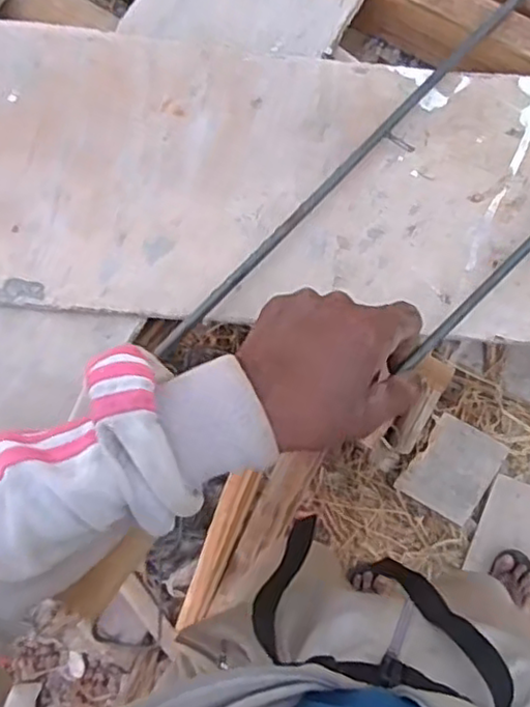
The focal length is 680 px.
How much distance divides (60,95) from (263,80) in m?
0.14

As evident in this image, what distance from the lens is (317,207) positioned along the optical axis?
0.47m

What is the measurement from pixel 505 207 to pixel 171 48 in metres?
0.27

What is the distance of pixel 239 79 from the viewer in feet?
1.65

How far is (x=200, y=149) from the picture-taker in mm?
492

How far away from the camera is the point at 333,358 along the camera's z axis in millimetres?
360

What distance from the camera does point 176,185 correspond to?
486 mm

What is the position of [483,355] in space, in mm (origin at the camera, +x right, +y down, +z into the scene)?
(482, 5, 1425)

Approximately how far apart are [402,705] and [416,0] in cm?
49.1

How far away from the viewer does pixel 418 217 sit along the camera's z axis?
0.46m

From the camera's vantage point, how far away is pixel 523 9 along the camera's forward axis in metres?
0.51

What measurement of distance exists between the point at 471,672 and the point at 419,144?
0.37 meters

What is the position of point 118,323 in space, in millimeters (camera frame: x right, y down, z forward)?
(-96, -19, 474)

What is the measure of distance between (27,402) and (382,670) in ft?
0.96

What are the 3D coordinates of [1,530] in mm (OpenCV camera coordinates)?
(-126, 87, 345)

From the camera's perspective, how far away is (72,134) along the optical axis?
19.73 inches

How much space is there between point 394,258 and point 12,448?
0.26 metres

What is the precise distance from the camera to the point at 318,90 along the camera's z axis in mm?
497
